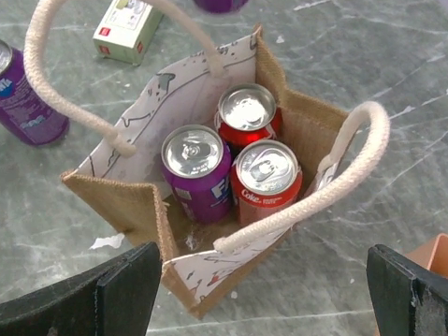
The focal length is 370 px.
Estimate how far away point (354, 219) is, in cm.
43.7
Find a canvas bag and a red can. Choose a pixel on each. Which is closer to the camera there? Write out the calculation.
Canvas bag: pixel (207, 259), depth ≈ 27.9 cm
Red can: pixel (267, 178), depth ≈ 32.1 cm
Depths: 27.9 < 32.1
Answer: canvas bag
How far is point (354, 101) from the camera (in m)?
0.499
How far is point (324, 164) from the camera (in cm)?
29.7
